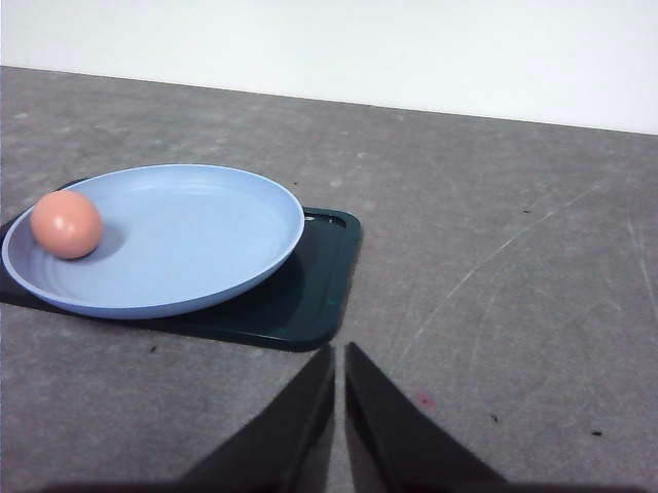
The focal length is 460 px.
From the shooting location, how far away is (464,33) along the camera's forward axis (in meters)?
0.627

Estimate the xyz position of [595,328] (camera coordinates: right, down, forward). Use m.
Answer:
(0.172, 0.055, 0.312)

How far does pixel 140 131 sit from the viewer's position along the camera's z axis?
55.3 cm

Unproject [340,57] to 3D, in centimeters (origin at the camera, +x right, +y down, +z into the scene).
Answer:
(0.4, -27.0, 66.9)

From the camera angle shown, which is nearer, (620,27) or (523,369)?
(523,369)

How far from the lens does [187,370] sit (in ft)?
0.857

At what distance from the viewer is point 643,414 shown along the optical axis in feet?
0.838

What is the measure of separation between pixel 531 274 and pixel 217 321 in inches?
9.24

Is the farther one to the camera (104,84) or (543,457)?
(104,84)

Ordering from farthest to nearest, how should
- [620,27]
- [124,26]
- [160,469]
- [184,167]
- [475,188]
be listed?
1. [124,26]
2. [620,27]
3. [475,188]
4. [184,167]
5. [160,469]

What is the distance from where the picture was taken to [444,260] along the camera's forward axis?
14.45 inches

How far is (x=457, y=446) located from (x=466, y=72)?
659 mm

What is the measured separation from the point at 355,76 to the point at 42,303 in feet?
1.718

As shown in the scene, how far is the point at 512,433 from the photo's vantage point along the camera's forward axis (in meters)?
0.240

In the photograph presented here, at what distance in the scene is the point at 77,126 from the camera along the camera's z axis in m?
0.553

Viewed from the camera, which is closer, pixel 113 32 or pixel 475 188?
pixel 475 188

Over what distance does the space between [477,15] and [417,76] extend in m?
0.105

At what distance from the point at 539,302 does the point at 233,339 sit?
212 mm

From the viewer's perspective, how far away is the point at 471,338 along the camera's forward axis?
0.971ft

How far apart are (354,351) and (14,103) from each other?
2.249ft

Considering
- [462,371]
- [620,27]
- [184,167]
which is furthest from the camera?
[620,27]

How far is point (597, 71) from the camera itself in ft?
2.046

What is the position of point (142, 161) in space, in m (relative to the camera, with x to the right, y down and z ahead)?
(-0.203, -0.087, 0.484)
